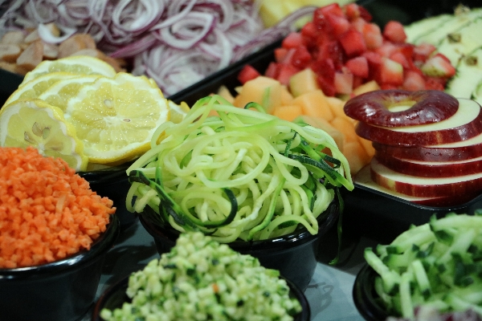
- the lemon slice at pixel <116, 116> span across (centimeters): 5.8
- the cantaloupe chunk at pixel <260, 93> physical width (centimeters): 2.8
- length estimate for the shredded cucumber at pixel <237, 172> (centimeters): 11.8
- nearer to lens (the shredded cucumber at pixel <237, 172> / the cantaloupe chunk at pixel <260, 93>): shredded cucumber
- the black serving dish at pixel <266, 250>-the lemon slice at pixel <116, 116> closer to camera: black serving dish
